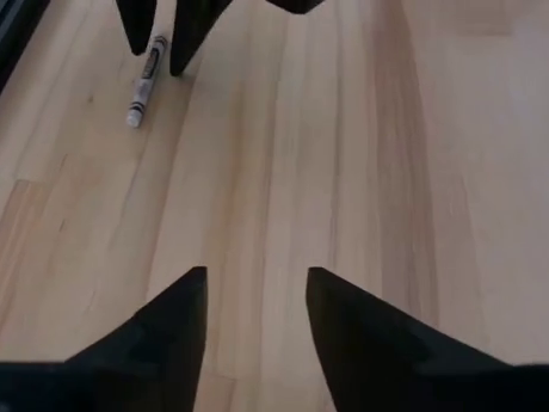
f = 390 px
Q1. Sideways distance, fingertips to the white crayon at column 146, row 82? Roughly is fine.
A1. Estimate: 7 centimetres to the left.

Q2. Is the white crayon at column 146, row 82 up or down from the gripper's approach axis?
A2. Move the gripper up.

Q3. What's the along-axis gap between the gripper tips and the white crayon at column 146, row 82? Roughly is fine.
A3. Looks like 17 centimetres.

